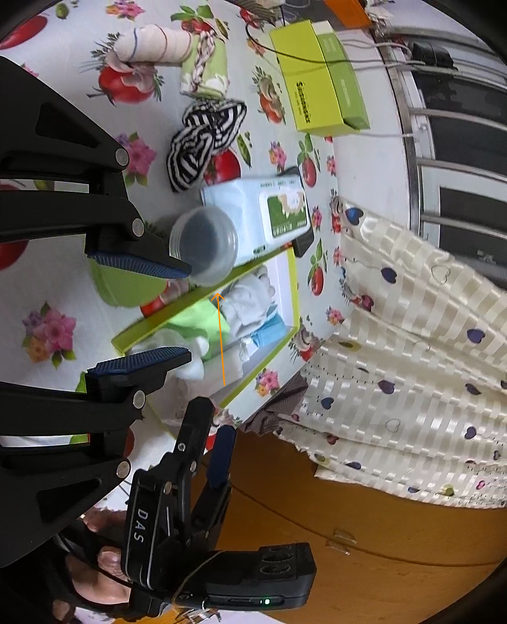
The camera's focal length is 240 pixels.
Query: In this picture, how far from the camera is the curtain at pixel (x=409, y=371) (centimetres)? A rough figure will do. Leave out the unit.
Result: 53
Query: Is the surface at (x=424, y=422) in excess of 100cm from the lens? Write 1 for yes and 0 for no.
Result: 0
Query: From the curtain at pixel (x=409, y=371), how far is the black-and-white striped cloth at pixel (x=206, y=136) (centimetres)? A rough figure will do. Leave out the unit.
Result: 69
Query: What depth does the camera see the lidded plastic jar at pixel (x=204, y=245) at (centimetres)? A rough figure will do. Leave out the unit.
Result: 20
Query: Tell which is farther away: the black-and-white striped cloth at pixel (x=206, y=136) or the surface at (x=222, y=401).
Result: surface at (x=222, y=401)
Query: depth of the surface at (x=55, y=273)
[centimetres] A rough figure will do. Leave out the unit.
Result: 15
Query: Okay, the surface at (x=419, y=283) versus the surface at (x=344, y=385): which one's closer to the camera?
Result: surface at (x=419, y=283)
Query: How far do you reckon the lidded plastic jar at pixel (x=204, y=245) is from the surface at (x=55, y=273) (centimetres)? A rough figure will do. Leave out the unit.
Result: 13
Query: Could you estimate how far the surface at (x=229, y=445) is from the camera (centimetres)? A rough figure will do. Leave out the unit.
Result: 19
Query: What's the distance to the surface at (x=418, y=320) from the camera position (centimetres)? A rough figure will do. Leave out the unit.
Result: 48
